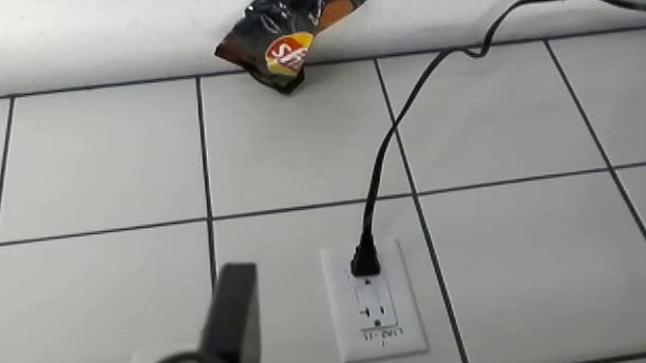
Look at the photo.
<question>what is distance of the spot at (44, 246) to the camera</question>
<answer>roughly 723 mm</answer>
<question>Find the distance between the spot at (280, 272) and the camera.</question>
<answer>roughly 701 mm</answer>
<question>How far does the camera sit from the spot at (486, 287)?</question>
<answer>roughly 685 mm</answer>
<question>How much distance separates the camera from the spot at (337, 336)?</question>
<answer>roughly 657 mm</answer>
